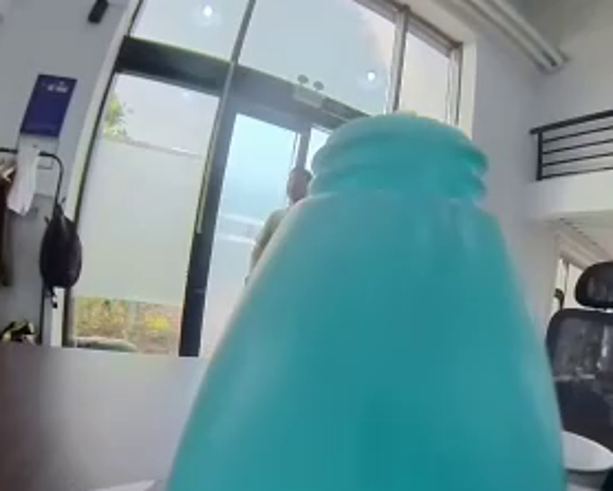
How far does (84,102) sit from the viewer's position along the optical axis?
209.1 cm

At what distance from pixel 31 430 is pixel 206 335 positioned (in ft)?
8.198

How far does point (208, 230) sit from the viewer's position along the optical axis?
2.630 metres

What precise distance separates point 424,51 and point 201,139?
280.1cm

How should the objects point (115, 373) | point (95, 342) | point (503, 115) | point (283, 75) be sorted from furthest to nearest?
point (503, 115) → point (283, 75) → point (95, 342) → point (115, 373)

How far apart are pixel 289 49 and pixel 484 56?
7.887 feet

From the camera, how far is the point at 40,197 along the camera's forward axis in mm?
1920

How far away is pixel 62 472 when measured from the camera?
7.20 inches

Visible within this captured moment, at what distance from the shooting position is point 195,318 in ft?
8.305

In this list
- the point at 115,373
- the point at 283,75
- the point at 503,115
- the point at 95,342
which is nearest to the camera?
the point at 115,373

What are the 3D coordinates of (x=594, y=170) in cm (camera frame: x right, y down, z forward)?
(325.1, -101.7, 312.3)

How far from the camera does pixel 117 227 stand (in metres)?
2.402

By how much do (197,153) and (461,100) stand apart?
2986 millimetres

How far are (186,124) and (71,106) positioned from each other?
87.1cm

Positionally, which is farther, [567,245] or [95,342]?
[567,245]

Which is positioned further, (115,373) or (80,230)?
(80,230)

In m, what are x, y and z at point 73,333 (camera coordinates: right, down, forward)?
(-1.788, 0.601, 2.217)

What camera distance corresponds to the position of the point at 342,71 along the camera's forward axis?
125.72 inches

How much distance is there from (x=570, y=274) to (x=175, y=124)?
232.60 inches

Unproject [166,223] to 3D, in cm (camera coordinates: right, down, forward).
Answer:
(-108.5, -19.4, 254.2)

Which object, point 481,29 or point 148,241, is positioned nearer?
point 148,241

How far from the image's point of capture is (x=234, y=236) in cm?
274.1

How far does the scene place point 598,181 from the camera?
2.963 meters
